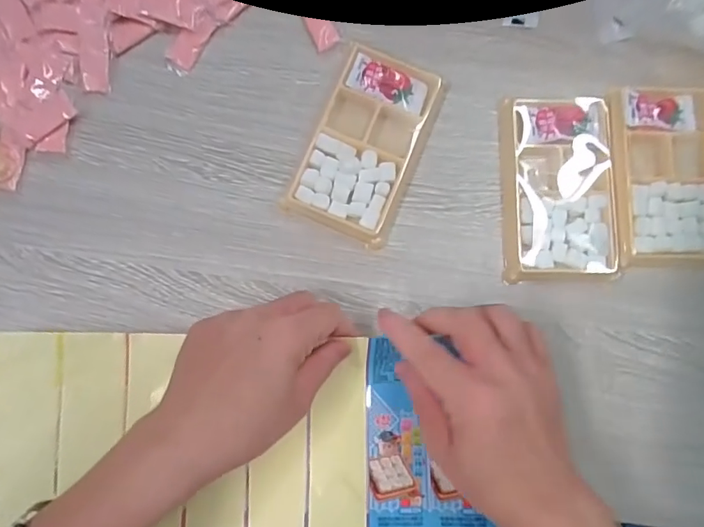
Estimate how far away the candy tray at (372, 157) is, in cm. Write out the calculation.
Edge pixels: (404, 63), (331, 227)
Actual span ≈ 13.0 cm
Span in pixels = √((404 − 331)² + (227 − 63)²) = 180 px
Focal length ≈ 490 px
Depth = focal length × actual span / span in pixels = 490 × 13.0 / 180 = 35.4 cm
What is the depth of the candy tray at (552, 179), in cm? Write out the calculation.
Edge pixels: (557, 99), (562, 278)
Actual span ≈ 12.9 cm
Span in pixels = √((562 − 557)² + (278 − 99)²) = 179 px
Depth = focal length × actual span / span in pixels = 490 × 12.9 / 179 = 35.3 cm
